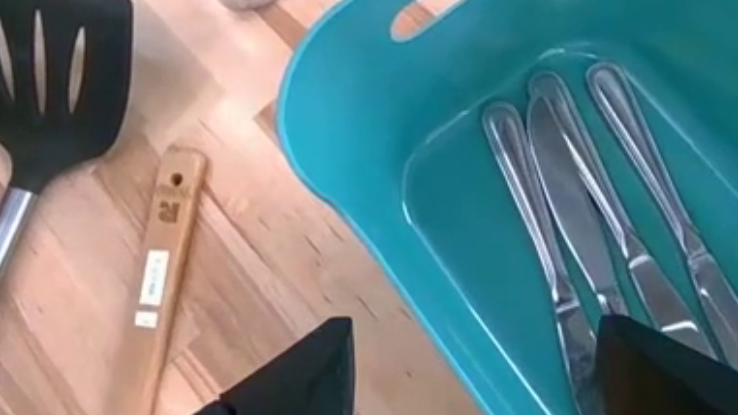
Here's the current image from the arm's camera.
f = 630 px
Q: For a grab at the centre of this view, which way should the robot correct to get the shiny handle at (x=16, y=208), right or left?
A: left
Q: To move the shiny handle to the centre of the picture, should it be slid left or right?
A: right
